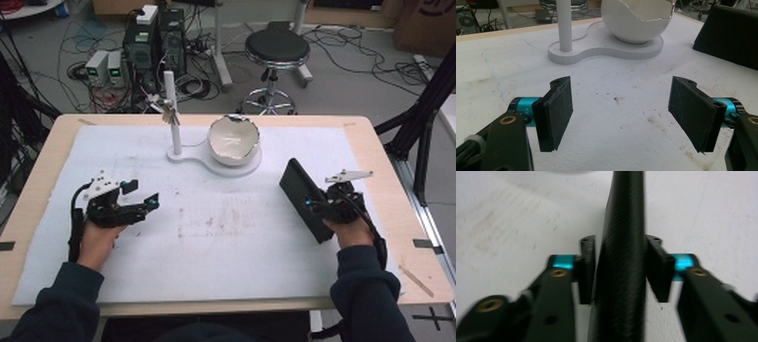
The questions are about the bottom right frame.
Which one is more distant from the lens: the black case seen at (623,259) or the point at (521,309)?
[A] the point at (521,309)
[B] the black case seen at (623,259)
[B] the black case seen at (623,259)
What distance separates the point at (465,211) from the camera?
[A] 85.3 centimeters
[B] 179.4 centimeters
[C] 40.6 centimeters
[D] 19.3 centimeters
[D] 19.3 centimeters
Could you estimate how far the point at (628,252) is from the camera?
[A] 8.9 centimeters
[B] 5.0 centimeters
[A] 8.9 centimeters
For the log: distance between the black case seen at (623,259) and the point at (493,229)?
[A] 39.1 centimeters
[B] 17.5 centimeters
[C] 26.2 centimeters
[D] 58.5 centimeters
[B] 17.5 centimeters
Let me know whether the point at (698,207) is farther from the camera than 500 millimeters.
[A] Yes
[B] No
[B] No
